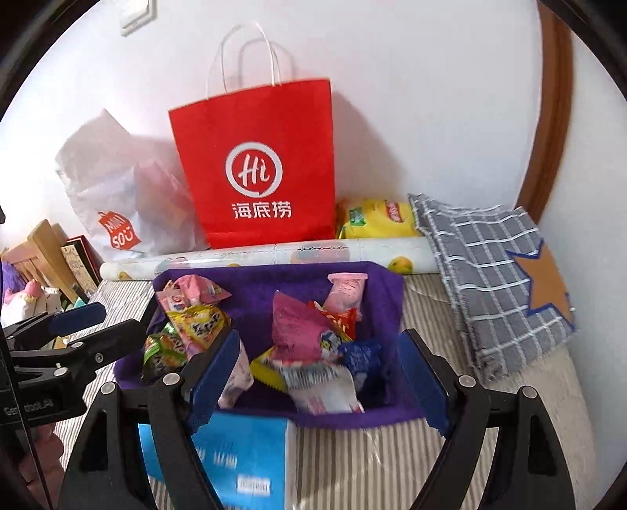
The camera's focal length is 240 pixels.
Operator: Distance of the surface at (121, 172) from the lens?
Robot: approximately 10.3 inches
Operator: Estimate the true distance between the surface at (238, 293) and the surface at (196, 259).
Robot: approximately 3.5 inches
Operator: Calculate the distance from the surface at (376, 224) to the surface at (441, 214).
Robot: approximately 4.3 inches
Operator: Camera-to-surface at (238, 293) range?
Robot: approximately 13.3 inches
